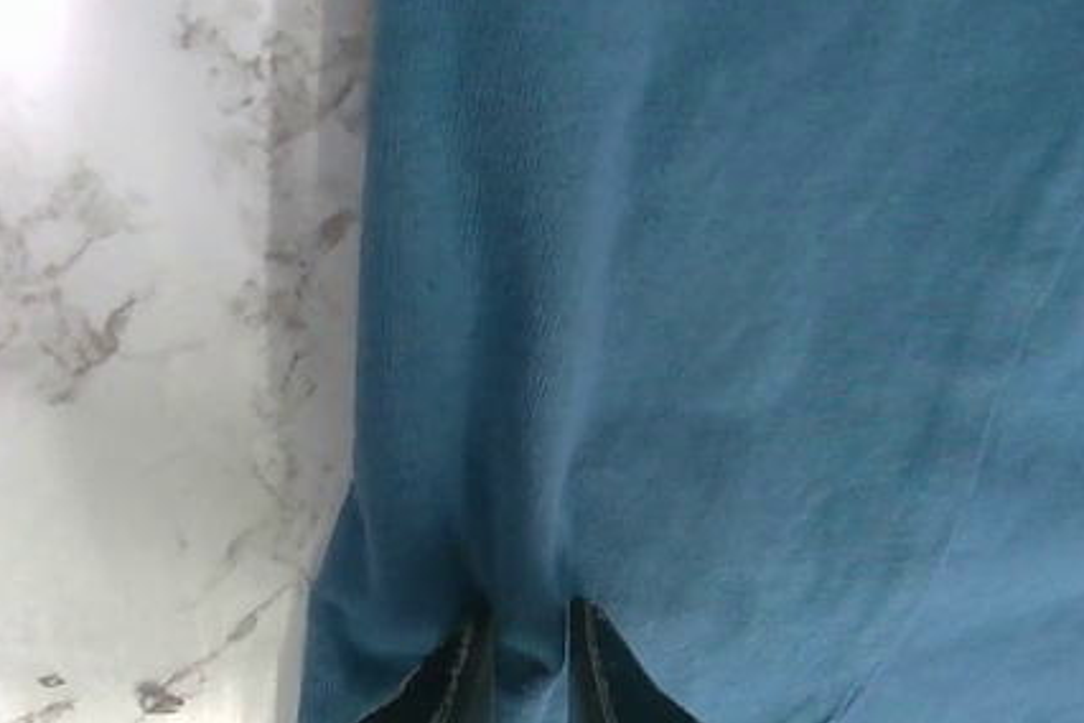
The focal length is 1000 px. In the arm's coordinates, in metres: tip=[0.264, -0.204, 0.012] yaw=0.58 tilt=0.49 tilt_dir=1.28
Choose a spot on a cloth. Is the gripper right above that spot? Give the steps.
Cloth: pixel (846, 314)
Where the gripper would land: (522, 623)
Offset right in the picture ≈ 0.051 m
Offset up in the picture ≈ 0.042 m
Picture right, in the arm's axes = (cos(yaw), sin(yaw)) = (cos(0.58), sin(0.58)) = (0.836, 0.548)
Picture up, in the arm's axes = (-sin(yaw), cos(yaw)) = (-0.548, 0.836)
Move = offset right × picture right + offset up × picture up = 0.051 × (0.836, 0.548) + 0.042 × (-0.548, 0.836) = (0.020, 0.063) m
New position = tip + move = (0.264, -0.204) + (0.020, 0.063) = (0.284, -0.141) m
Length of the move = √(0.020² + 0.063²) = 0.066 m
Lined up (within 0.02 m)? 0.066 ≥ 0.02, so no
